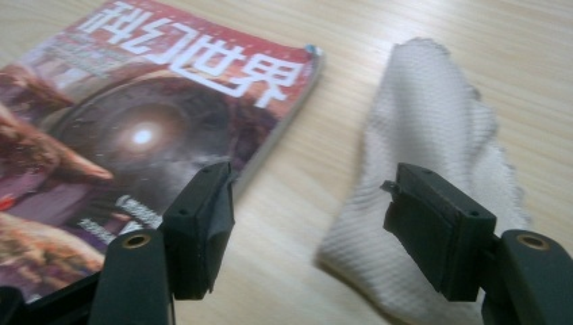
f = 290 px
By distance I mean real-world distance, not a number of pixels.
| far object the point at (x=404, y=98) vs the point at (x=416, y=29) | the point at (x=416, y=29) |
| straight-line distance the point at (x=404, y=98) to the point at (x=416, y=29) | 11 cm |
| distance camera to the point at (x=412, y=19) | 23 cm |
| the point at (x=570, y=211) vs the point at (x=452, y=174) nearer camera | the point at (x=452, y=174) |
